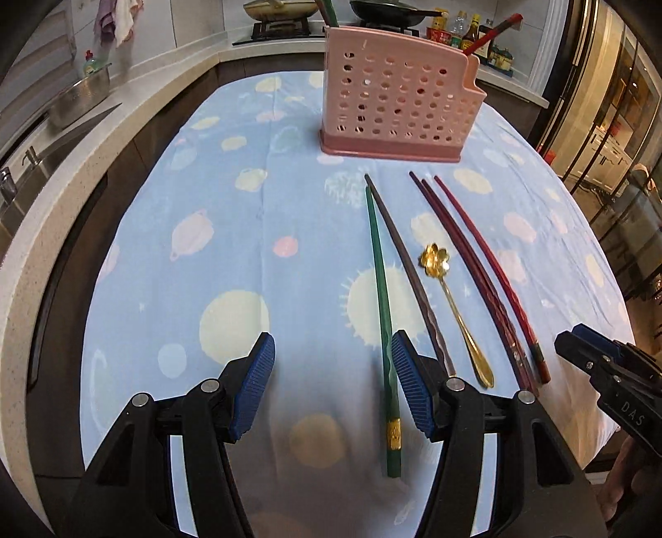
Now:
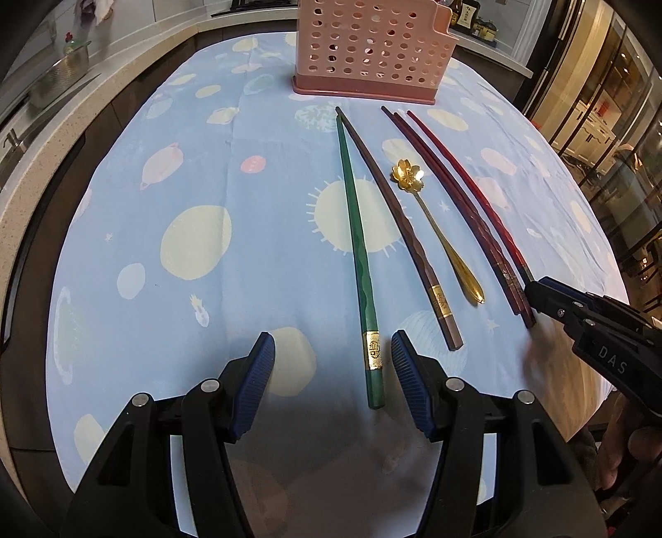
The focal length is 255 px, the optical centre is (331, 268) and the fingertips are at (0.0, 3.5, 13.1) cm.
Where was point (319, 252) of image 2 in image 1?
[351, 347]
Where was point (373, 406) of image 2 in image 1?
[391, 475]
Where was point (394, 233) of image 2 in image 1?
[419, 324]
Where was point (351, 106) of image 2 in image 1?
[379, 172]
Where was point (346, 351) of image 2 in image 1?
[371, 434]
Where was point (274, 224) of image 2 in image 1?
[309, 317]
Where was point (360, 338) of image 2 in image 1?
[384, 425]
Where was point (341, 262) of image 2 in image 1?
[370, 357]
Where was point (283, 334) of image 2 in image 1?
[316, 419]
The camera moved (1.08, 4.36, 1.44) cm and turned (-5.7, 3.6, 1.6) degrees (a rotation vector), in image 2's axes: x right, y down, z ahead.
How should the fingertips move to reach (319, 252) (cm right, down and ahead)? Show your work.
In image 1: (351, 347)
Lens distortion: small
Corrected for the turn = (351, 347) rotated by (5.7, -3.6, -1.6) degrees = (336, 319)
Disparity in y = 319 − 252 = 67 px
Pixels from centre = 319 − 268 = 51 px
Depth = (focal length × move down − pixels from centre × move ahead) ÷ disparity = (255 × 4.36 − 51 × 1.44) ÷ 67 = (1111.8 − 73.44) ÷ 67 = 1038.36 ÷ 67 = 15.5 cm
Right of the camera = (x − centre x) × depth ÷ focal length = (319 − 331) × 15.5 ÷ 255 = -0.7 cm
Down from the camera = (y − centre y) × depth ÷ focal length = (252 − 268) × 15.5 ÷ 255 = -1.0 cm
From the fingertips = (right, down, depth) − fingertips = (-0.7, -1.0, 15.5) − (0.0, 3.5, 13.1) = (-0.7, -4.5, 2.4) cm
Between the fingers? no
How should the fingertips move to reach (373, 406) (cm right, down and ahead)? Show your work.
In image 1: (391, 475)
Lens distortion: too large to triangulate
Depth ≈ 11.2 cm
Right of the camera ≈ 2.1 cm
Down from the camera ≈ 6.8 cm
From the fingertips = (right, down, depth) − fingertips = (2.1, 6.8, 11.2) − (0.0, 3.5, 13.1) = (2.1, 3.3, -1.9) cm
Between the fingers? no
